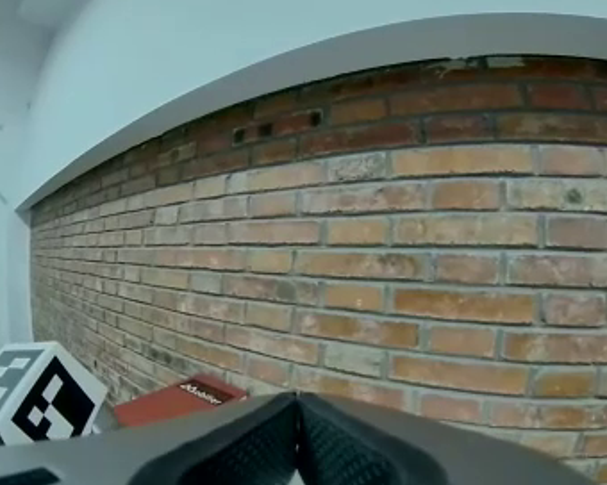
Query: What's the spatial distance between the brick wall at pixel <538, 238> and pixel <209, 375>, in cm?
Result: Best guess: 72.1 cm.
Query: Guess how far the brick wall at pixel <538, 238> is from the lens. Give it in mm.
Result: I'd say 326 mm.
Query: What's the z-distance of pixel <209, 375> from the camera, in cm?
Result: It's 59.9 cm away.
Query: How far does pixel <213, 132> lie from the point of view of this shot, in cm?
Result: That's 63.2 cm.
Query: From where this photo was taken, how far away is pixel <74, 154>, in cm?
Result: Maybe 74.8 cm.
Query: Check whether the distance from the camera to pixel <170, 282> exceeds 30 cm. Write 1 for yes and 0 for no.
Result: 1
